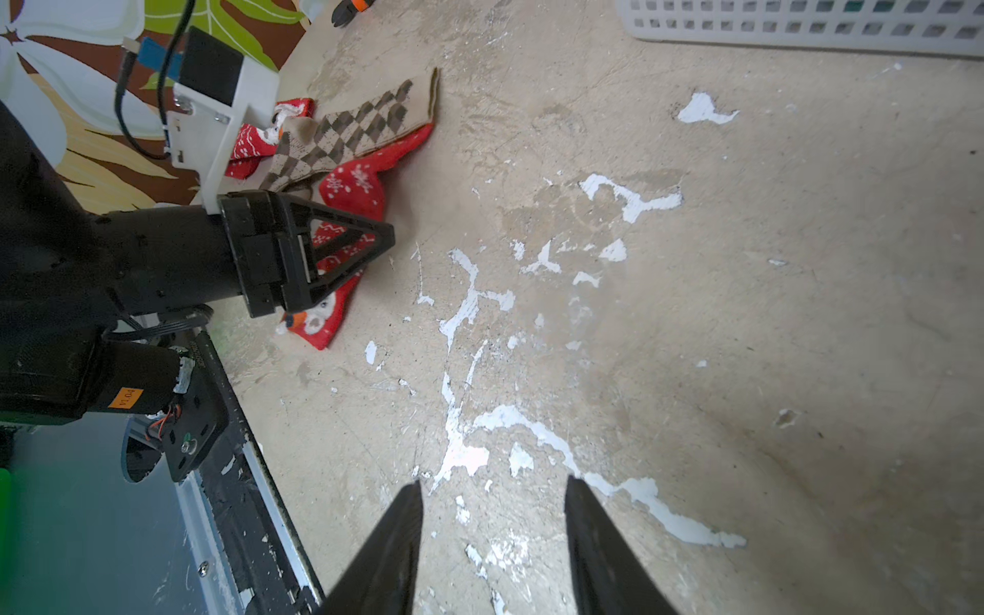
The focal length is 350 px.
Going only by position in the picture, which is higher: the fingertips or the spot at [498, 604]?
the fingertips

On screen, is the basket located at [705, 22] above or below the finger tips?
above

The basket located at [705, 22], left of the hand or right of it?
right

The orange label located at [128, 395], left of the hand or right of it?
left

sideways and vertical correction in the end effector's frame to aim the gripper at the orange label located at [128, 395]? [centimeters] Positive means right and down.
(-32.9, 11.9)

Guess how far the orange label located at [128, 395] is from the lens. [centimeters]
31.2

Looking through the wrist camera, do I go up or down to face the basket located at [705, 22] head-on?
up

